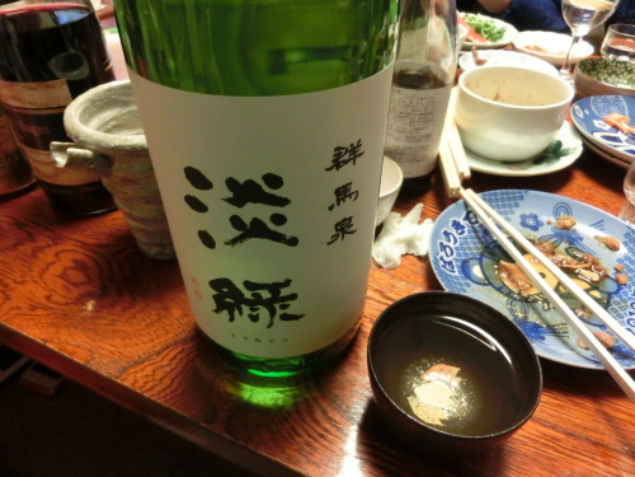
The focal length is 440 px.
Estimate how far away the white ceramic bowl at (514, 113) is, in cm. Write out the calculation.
Endpoints: (455, 102), (572, 102)
Physical size ≈ 10.5 cm
Size in pixels = 572 - 455 = 117 px
Depth = focal length × physical size / size in pixels = 440 × 10.5 / 117 = 39.5 cm
